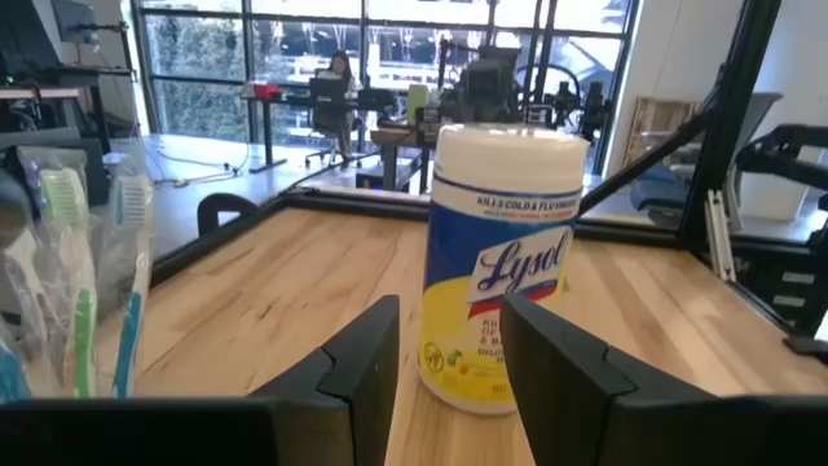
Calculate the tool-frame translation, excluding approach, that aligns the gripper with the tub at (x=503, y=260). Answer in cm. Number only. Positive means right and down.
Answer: (+4.7, +5.5)
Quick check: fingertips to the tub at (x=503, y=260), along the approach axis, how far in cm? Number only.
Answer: 16.0
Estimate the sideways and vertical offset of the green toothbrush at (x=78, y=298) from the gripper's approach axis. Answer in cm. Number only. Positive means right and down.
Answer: (-19.2, +5.2)
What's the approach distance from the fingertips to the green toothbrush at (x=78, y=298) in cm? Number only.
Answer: 10.1
